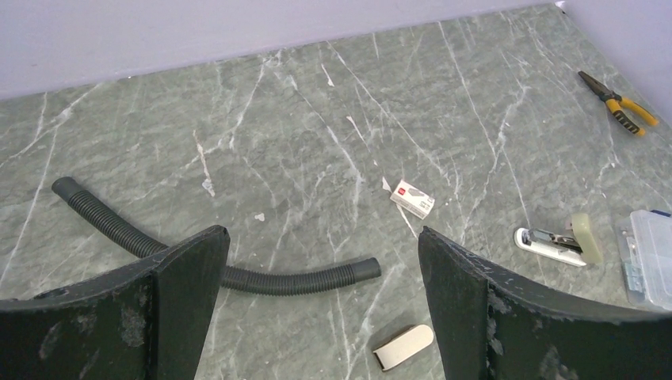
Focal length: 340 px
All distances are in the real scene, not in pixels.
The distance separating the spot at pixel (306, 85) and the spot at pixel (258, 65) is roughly 8.3 centimetres.
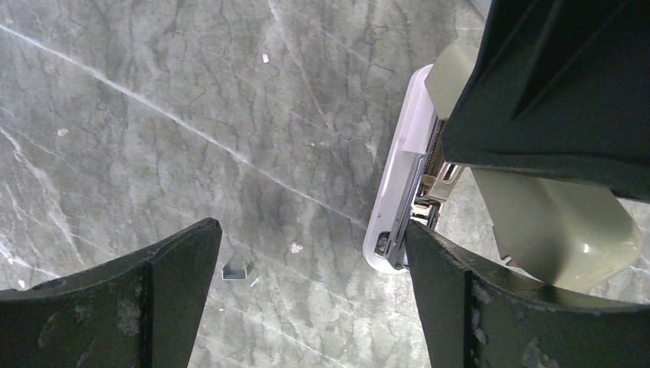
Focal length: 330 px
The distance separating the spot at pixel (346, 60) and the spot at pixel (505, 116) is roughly 10.4 centimetres.
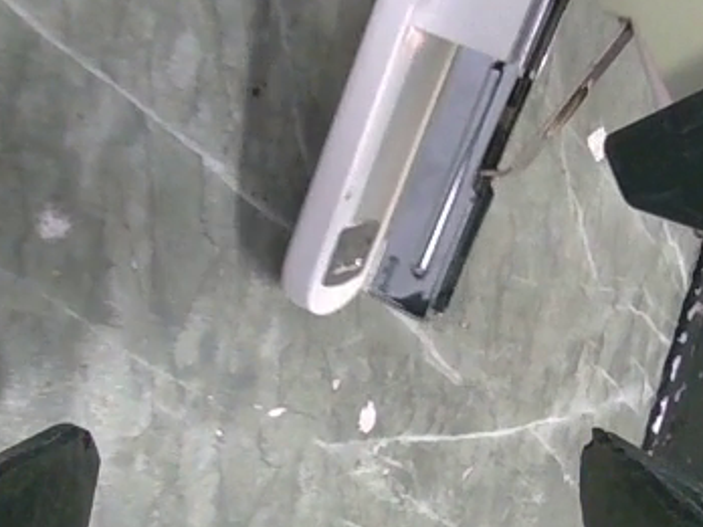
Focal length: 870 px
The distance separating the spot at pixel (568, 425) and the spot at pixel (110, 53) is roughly 18.4 centimetres.
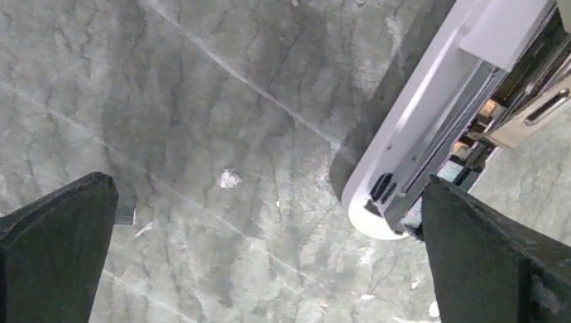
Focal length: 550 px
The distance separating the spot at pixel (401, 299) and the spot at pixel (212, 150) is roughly 9.0 centimetres.
